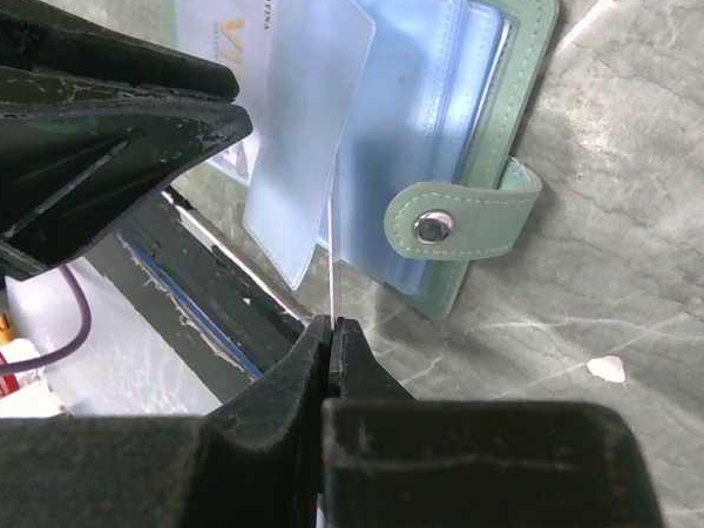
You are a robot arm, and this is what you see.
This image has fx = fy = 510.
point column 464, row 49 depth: 130 mm.
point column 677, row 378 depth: 133 mm.
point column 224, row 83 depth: 170 mm.
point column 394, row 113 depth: 149 mm.
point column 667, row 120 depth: 113 mm.
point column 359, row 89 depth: 155 mm.
